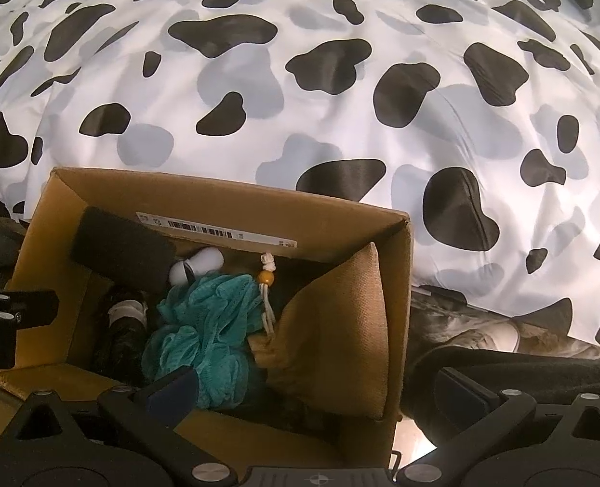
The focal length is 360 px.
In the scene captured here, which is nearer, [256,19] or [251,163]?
[251,163]

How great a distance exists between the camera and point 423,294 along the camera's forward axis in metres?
0.333

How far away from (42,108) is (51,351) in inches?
8.71

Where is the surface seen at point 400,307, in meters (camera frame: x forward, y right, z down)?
(0.190, 0.055, 0.035)

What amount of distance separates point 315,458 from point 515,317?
0.742 ft

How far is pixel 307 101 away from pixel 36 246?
0.232 m

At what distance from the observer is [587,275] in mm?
250

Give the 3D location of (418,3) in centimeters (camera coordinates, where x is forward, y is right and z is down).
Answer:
(32.5, 12.5, -27.5)

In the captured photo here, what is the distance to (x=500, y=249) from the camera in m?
0.263

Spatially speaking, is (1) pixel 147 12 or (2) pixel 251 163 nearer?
(2) pixel 251 163

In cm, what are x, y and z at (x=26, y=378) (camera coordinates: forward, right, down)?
(19.0, -19.8, 8.9)

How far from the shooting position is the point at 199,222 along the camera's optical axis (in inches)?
10.05

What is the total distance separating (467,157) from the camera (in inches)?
9.88

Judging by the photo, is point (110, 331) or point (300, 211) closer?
point (300, 211)

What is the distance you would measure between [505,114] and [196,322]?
0.302 meters

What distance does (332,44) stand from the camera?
286 mm

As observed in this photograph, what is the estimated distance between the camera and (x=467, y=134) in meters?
0.254

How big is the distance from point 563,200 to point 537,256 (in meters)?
0.055

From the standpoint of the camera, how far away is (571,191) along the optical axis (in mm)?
247

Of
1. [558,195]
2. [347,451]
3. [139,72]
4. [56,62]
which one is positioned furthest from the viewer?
[56,62]

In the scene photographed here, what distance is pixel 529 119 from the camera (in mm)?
264

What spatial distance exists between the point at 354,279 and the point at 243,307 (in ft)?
0.315

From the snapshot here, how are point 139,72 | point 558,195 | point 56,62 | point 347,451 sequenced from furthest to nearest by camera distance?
point 56,62
point 139,72
point 558,195
point 347,451
